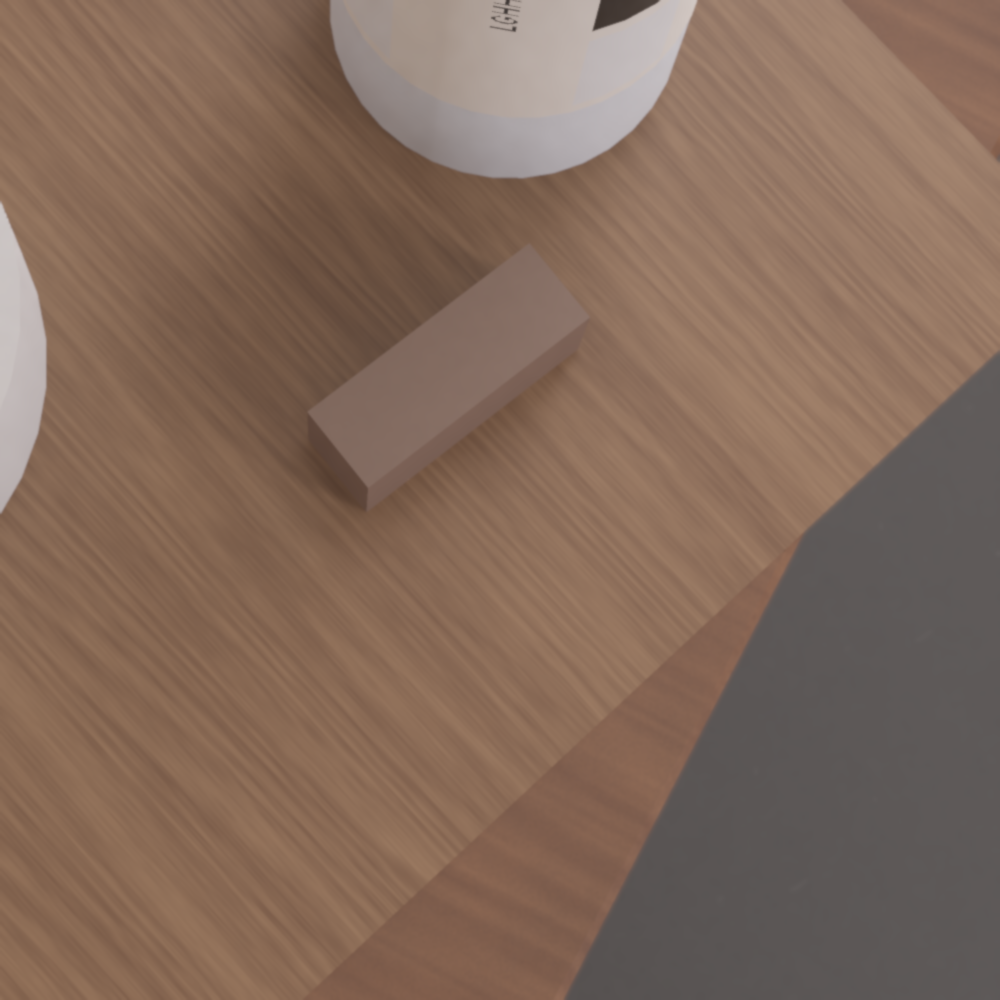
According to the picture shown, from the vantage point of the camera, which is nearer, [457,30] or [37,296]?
[457,30]

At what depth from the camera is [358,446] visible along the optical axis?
21.18 inches

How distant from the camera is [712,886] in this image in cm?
148.3

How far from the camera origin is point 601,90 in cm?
53.3

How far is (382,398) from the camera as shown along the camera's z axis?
540mm

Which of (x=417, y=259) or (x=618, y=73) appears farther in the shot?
(x=417, y=259)

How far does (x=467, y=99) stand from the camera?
0.53 meters

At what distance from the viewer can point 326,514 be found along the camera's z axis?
56.2 cm

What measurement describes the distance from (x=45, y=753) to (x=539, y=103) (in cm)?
16.4

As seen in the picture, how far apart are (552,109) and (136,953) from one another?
0.19 metres

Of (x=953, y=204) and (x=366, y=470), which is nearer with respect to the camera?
(x=366, y=470)

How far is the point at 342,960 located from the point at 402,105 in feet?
0.57

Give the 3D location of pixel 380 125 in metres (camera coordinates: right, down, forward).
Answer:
(-0.025, -0.080, 0.579)

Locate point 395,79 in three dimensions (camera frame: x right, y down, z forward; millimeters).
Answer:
(-21, -84, 544)

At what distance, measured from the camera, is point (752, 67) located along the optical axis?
58.6cm

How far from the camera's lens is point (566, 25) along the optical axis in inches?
19.27

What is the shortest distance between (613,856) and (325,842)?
0.06m

